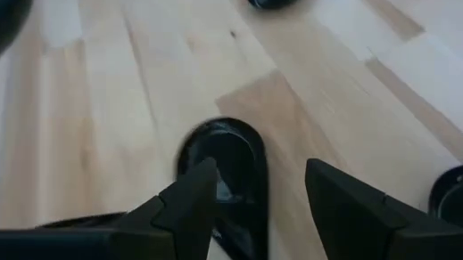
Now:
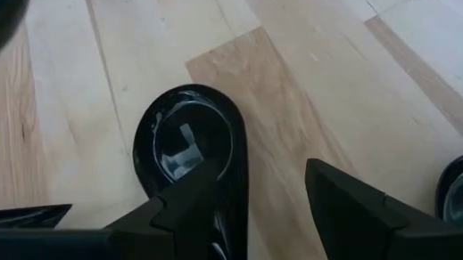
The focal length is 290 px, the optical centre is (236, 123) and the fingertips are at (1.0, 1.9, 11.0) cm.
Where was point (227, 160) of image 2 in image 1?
[251, 177]
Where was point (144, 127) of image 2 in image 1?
[183, 152]
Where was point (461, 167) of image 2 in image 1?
[450, 179]
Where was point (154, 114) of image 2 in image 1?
[190, 141]
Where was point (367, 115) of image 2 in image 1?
[369, 139]
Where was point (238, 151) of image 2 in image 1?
[261, 170]
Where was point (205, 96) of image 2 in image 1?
[232, 126]
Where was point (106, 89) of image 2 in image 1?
[150, 123]
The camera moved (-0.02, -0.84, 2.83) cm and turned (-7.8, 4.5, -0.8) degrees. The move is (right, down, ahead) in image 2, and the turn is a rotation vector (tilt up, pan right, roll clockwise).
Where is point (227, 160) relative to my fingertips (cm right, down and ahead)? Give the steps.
Same point in image 1: (251, 177)
Lens distortion: small
Without the rotation = (251, 177) rotated by (7.8, -4.5, 0.8) degrees = (228, 137)
Disparity in y = 137 - 160 = -23 px
Pixels from centre = 137 - 123 = 14 px
Depth = (focal length * move down - pixels from centre * move ahead) / disparity = (290 * (-0.84) - 14 * 2.83) / (-23) = (-243.6 - 39.62) / (-23) = -283.22 / (-23) = 12.3 cm
Right of the camera = (x - centre x) * depth / focal length = (227 - 236) * 12.3 / 290 = -0.4 cm
Down from the camera = (y - centre y) * depth / focal length = (160 - 123) * 12.3 / 290 = 1.6 cm
From the fingertips = (right, down, depth) - fingertips = (-0.4, 1.6, 12.3) - (1.0, 1.9, 11.0) = (-1.4, -0.3, 1.3) cm
Would the fingertips close on that exact spot? maybe
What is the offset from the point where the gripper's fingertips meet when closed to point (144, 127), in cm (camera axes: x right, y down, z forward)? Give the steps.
Same point in image 1: (183, 152)
Lens distortion: small
Without the rotation = (183, 152) rotated by (7.8, -4.5, 0.8) degrees = (159, 112)
Disparity in x = 159 - 144 = 15 px
Pixels from centre = 159 - 236 = -77 px
Depth = (focal length * move right - pixels from centre * move ahead) / disparity = (290 * (-0.02) - (-77) * 2.83) / 15 = (-5.8 - (-217.91)) / 15 = 212.11 / 15 = 14.1 cm
Right of the camera = (x - centre x) * depth / focal length = (144 - 236) * 14.1 / 290 = -4.5 cm
Down from the camera = (y - centre y) * depth / focal length = (127 - 123) * 14.1 / 290 = 0.2 cm
From the fingertips = (right, down, depth) - fingertips = (-4.5, 0.2, 14.1) - (1.0, 1.9, 11.0) = (-5.5, -1.7, 3.1) cm
Would the fingertips close on that exact spot? no
